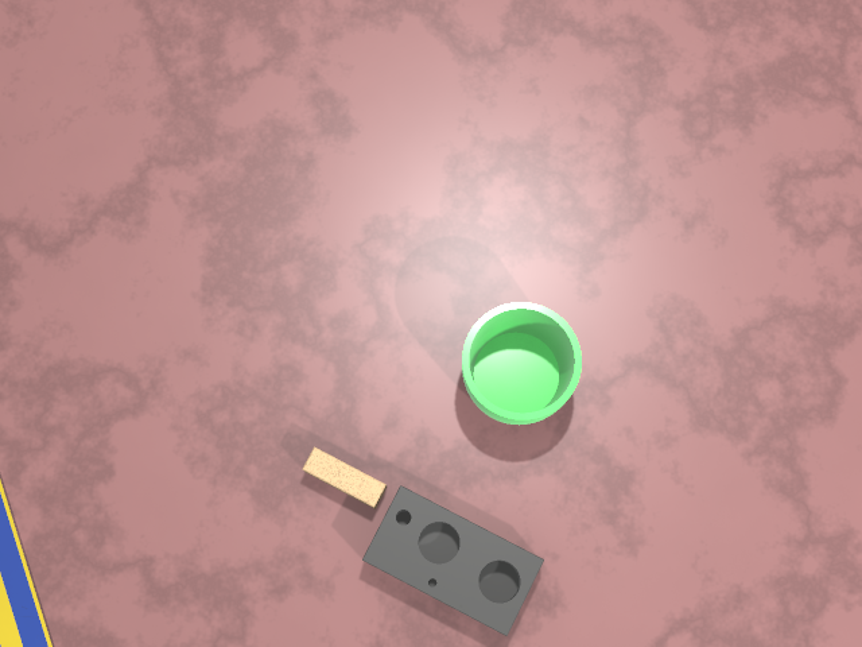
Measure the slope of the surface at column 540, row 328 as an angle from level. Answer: 84 degrees
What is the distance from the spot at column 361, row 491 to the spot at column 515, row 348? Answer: 14 cm
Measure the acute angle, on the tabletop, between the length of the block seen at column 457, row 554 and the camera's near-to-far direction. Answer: 63 degrees
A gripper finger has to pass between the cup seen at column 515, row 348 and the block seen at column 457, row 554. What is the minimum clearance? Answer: 6 cm
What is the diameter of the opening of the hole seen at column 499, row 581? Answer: 3 cm
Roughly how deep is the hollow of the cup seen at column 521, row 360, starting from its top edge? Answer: 5 cm
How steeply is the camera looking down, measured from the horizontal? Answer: 78 degrees
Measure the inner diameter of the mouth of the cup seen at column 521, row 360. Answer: 7 cm
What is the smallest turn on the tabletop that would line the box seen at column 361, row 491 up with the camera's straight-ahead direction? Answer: 63 degrees
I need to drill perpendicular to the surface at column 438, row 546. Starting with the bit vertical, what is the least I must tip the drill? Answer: 0 degrees
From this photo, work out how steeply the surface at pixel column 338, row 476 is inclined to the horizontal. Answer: 1 degree
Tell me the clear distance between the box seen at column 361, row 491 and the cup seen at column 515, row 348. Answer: 8 cm
